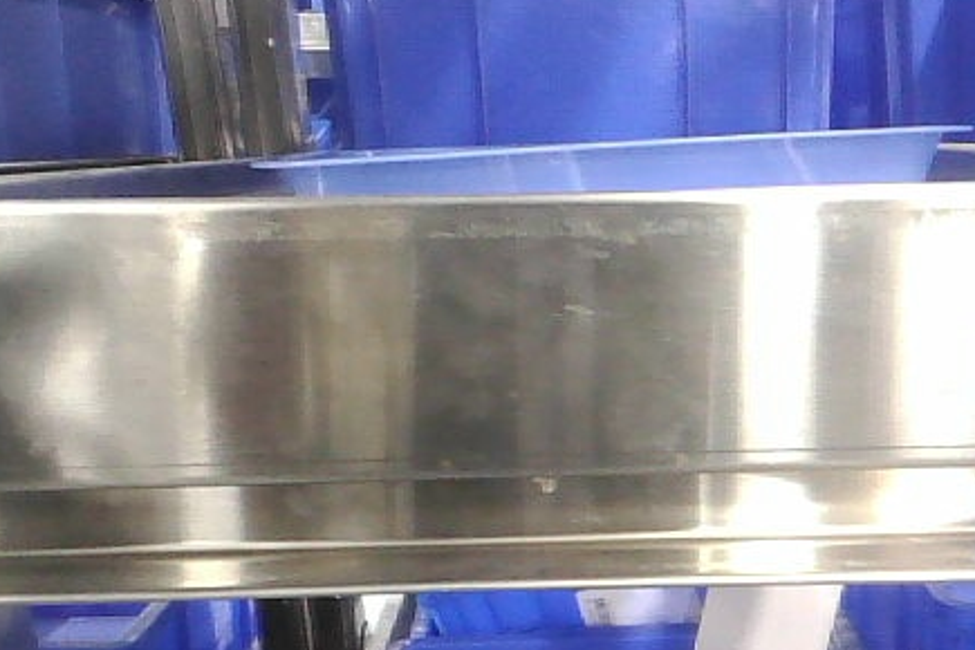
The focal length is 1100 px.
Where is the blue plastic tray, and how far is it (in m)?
(861, 151), 0.501 m
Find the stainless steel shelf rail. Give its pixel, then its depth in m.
(720, 384), 0.269 m
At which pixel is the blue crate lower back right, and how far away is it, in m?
(938, 635), 1.004 m
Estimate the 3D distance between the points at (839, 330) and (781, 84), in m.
0.52
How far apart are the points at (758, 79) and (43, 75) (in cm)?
52.9
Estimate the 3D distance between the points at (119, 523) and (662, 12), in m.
0.55
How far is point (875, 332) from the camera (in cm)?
26.6
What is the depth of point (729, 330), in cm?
26.5
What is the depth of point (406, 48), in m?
0.73
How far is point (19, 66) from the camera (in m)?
0.79
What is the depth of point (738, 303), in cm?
26.3
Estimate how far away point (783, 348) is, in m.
0.27
